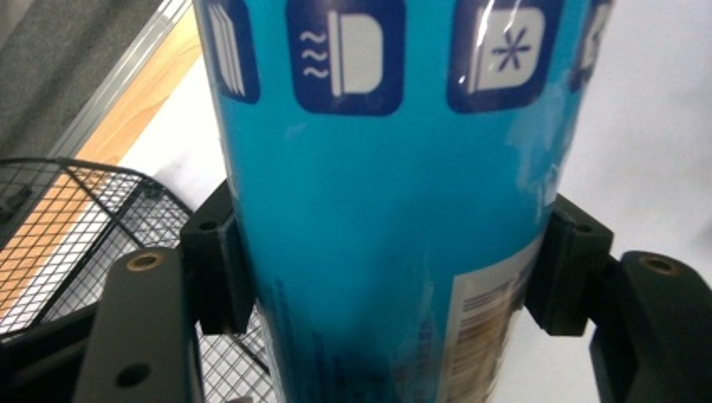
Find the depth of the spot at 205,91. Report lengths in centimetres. 34.9
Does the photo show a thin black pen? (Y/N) N
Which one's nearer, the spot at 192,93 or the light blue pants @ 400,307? no light blue pants visible
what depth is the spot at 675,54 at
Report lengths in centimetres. 29.2
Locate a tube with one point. 382,209
